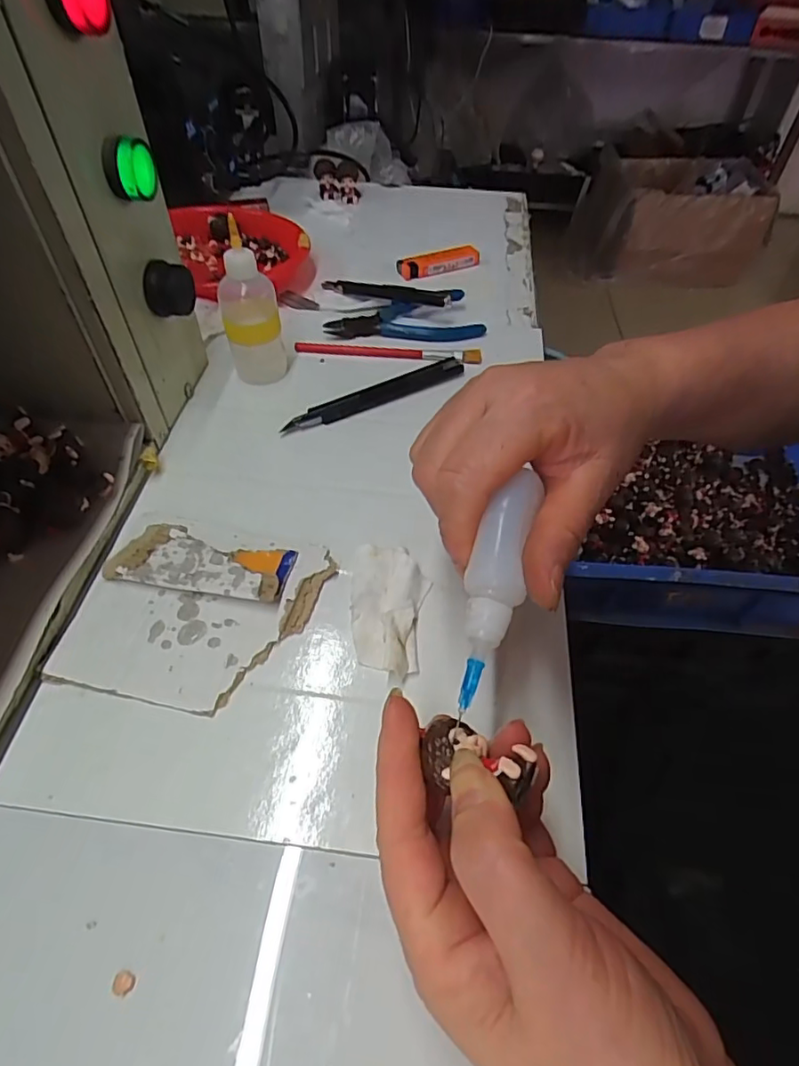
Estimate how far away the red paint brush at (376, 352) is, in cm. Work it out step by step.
Edge pixels: (293, 349), (482, 356)
Real size parallel to the image plane ~ 14.7 cm
Apparent size = sqrt((482 - 293)**2 + (356 - 349)**2) = 189 px
Focal length ~ 560 px
Depth = focal length * real size / apparent size = 560 * 14.7 / 189 = 43.6 cm
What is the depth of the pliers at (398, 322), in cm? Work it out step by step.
Edge pixels: (324, 323), (486, 329)
Real size parallel to the image plane ~ 13.4 cm
Apparent size = sqrt((486 - 324)**2 + (329 - 323)**2) = 162 px
Depth = focal length * real size / apparent size = 560 * 13.4 / 162 = 46.3 cm
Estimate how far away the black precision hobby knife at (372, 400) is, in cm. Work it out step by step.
Edge pixels: (280, 431), (462, 364)
Real size parallel to the image plane ~ 13.9 cm
Apparent size = sqrt((462 - 280)**2 + (431 - 364)**2) = 194 px
Depth = focal length * real size / apparent size = 560 * 13.9 / 194 = 40.1 cm
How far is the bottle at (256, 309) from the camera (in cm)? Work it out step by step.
Edge pixels: (231, 214), (263, 385)
Real size parallel to the image plane ~ 11.9 cm
Apparent size = sqrt((263 - 231)**2 + (385 - 214)**2) = 174 px
Depth = focal length * real size / apparent size = 560 * 11.9 / 174 = 38.3 cm
